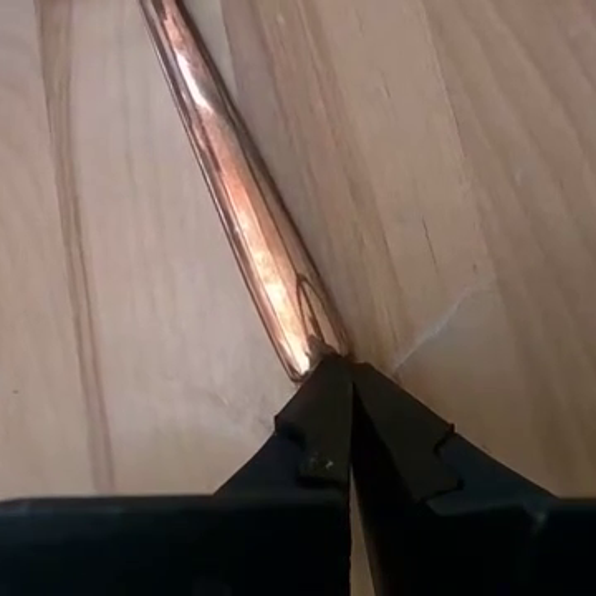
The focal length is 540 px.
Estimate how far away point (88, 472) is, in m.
0.118
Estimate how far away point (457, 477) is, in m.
0.063
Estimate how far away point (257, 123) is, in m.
0.126
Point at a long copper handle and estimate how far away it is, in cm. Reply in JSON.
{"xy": [300, 317], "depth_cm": 11.5}
